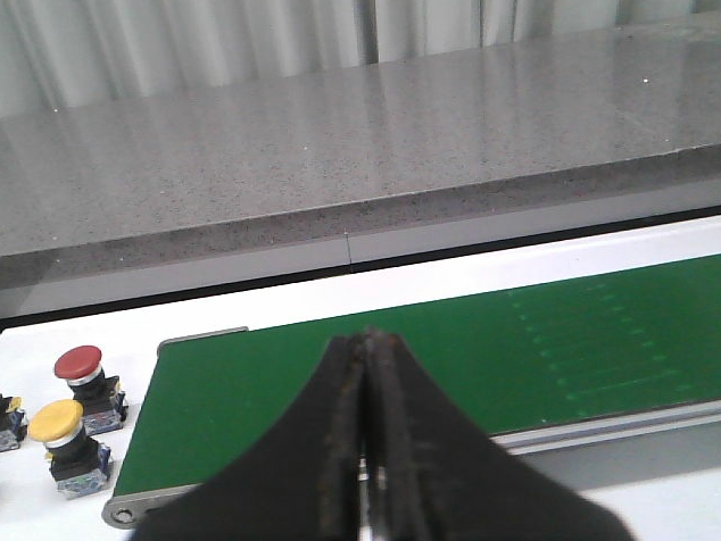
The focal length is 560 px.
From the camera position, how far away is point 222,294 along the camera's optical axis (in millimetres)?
672

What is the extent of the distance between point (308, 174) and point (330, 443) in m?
0.639

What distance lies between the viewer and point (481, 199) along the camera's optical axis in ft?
2.059

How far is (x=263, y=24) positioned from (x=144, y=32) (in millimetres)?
227

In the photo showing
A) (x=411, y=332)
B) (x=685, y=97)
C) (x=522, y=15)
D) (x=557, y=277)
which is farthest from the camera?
(x=522, y=15)

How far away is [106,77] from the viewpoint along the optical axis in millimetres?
1121

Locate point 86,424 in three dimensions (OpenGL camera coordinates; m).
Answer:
(-0.237, -0.133, -0.498)

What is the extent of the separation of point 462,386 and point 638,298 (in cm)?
17.0

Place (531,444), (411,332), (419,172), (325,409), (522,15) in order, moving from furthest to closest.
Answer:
(522,15) > (419,172) > (411,332) > (531,444) > (325,409)

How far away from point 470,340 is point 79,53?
1.021 m

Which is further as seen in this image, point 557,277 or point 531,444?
point 557,277

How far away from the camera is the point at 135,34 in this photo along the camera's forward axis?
3.480 feet

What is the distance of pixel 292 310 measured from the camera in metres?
0.622

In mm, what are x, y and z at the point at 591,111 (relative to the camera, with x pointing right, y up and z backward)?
(307, 211, -741)

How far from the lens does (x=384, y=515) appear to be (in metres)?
0.079

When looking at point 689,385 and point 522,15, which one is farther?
point 522,15

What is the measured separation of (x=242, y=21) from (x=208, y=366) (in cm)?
83.0

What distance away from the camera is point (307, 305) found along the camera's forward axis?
0.629 meters

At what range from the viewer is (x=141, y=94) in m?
1.123

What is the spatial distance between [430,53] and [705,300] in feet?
2.681

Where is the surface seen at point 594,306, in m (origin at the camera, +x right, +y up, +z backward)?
(0.188, -0.029, -0.455)

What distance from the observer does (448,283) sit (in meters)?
0.627

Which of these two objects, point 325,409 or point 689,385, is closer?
point 325,409
